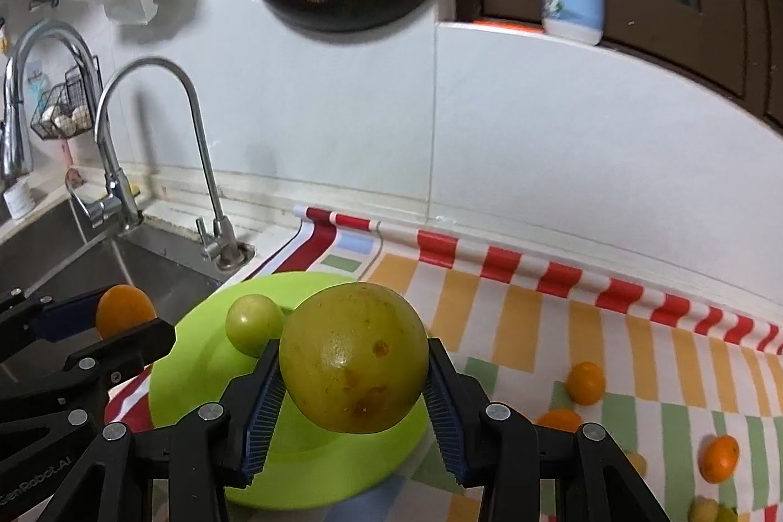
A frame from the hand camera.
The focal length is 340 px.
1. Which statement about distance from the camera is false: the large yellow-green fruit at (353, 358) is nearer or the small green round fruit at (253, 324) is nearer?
the small green round fruit is nearer
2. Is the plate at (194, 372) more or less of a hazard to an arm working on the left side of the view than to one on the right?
more
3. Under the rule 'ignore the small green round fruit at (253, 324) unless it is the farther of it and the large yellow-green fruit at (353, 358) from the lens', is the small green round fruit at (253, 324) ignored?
no
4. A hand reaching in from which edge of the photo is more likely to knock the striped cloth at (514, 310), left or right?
right
